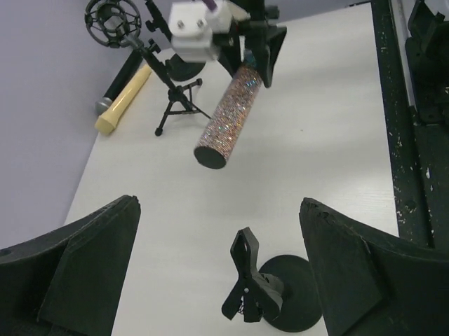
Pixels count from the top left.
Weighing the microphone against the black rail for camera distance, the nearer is the microphone.
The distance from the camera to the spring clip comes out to 23.6 centimeters.
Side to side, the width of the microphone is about 3.7 centimeters.
